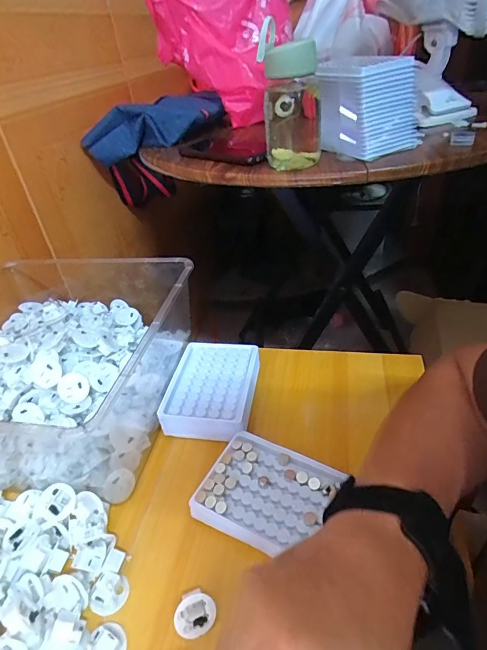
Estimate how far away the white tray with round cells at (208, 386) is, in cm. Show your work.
Edge pixels: (164, 393), (254, 393)
Real size ~ 11.4 cm
Size in the image = 254 - 164 = 90 px
Focal length ~ 400 px
Distance from the camera = focal length * real size / size in the image = 400 * 11.4 / 90 = 50.7 cm
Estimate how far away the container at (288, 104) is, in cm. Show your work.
Edge pixels: (271, 16), (280, 172)
Real size ~ 20.2 cm
Size in the image = sqrt((280 - 271)**2 + (172 - 16)**2) = 156 px
Distance from the camera = focal length * real size / size in the image = 400 * 20.2 / 156 = 51.8 cm
